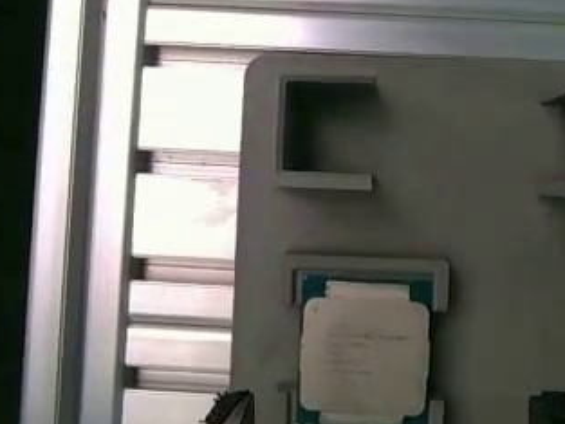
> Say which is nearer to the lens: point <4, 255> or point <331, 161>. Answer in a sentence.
Point <331, 161> is the nearer one.
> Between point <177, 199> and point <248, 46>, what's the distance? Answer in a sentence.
My estimate is 0.063 meters.
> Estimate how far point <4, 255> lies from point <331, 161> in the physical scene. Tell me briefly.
1.000 meters or so.
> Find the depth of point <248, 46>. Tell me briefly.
Depth: 0.266 meters.
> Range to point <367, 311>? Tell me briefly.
0.245 meters from the camera.
